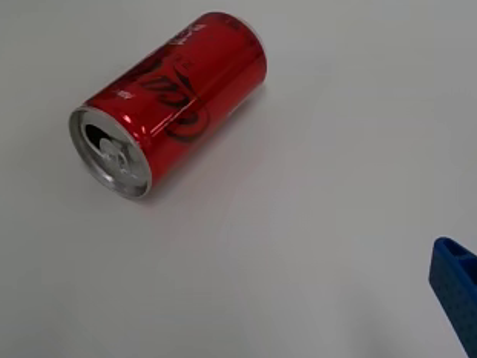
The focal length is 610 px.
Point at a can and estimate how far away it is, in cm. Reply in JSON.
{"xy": [169, 102], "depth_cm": 28.4}
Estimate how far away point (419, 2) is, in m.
0.433
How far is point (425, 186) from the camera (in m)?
0.297
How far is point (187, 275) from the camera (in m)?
0.262
